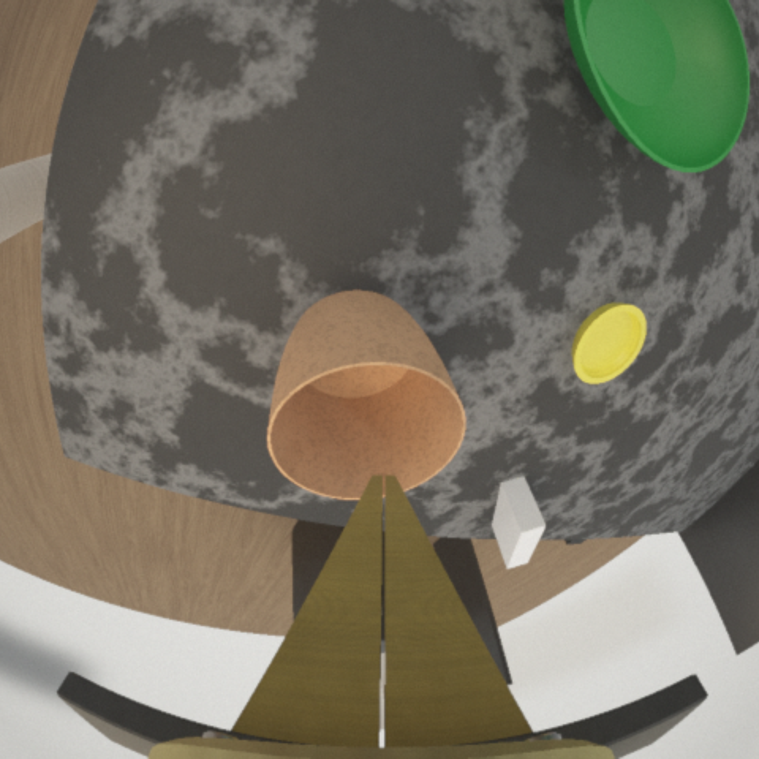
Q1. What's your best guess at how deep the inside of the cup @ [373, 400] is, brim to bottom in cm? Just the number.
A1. 6.4

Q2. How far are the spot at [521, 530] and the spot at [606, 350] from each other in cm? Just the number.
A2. 14.6

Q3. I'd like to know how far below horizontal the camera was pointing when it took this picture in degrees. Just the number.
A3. 51

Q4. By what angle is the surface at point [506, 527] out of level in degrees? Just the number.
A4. 90

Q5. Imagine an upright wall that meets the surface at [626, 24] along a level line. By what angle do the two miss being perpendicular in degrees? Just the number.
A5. 0

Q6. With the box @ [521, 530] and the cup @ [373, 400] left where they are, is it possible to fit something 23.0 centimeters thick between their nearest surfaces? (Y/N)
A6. N

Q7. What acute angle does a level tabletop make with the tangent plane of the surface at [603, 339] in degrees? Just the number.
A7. 0

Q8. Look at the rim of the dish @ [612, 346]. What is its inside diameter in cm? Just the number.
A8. 5.1

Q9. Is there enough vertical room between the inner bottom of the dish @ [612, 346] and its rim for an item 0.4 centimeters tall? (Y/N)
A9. Y

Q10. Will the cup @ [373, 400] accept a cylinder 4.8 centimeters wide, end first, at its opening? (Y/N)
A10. Y

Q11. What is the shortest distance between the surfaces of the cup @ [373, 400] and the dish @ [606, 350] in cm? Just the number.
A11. 9.5

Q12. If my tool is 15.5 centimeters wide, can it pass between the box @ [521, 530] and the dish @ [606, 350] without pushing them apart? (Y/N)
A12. N

